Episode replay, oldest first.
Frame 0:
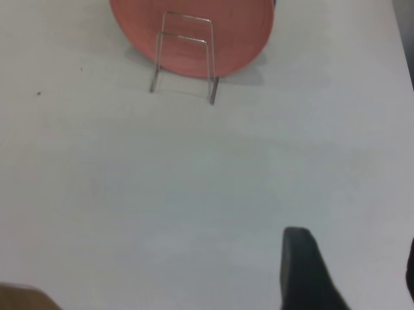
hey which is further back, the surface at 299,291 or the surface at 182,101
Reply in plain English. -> Of the surface at 299,291 and the surface at 182,101, the more remote from the camera is the surface at 182,101.
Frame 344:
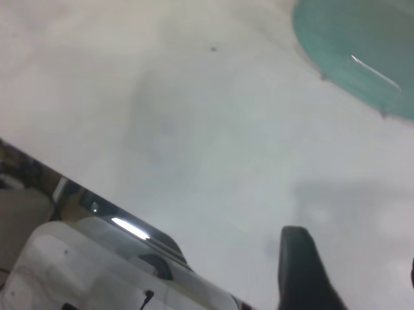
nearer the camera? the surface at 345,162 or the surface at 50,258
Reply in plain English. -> Of the surface at 345,162 and the surface at 50,258, the shallower in depth is the surface at 345,162.
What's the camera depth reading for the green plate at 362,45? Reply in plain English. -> The camera is separated from the green plate at 362,45 by 466 millimetres.
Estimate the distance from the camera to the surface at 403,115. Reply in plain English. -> From where the picture was taken, the surface at 403,115 is about 465 millimetres away.
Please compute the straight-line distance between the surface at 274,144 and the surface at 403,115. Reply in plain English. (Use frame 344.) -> The surface at 274,144 and the surface at 403,115 are 151 millimetres apart.
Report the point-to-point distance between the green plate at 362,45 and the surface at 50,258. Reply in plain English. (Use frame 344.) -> The green plate at 362,45 and the surface at 50,258 sit about 727 millimetres from each other.
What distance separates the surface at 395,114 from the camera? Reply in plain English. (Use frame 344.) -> The estimated depth of the surface at 395,114 from the camera is 467 millimetres.
